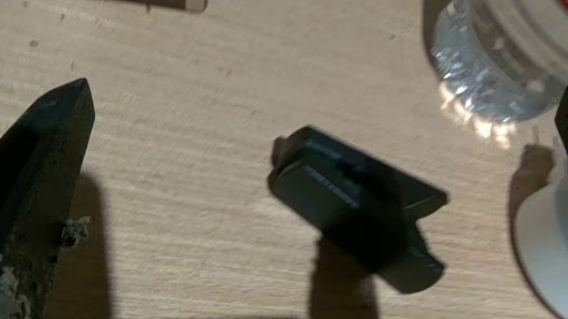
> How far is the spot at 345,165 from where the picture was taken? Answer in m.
0.185 metres.
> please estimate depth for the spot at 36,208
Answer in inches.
3.3 inches.
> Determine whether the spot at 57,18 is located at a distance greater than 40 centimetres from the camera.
No.
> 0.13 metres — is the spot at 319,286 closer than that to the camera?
No.
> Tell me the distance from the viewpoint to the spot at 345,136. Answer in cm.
22.1 centimetres.
